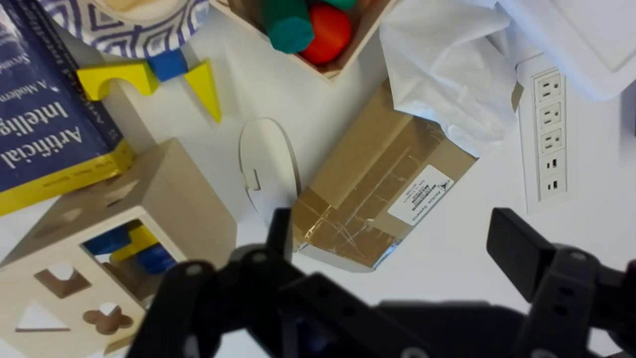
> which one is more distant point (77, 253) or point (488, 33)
Point (488, 33)
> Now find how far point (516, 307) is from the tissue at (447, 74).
501 mm
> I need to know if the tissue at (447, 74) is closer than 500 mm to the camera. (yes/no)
Yes
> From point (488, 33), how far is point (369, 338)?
363 mm
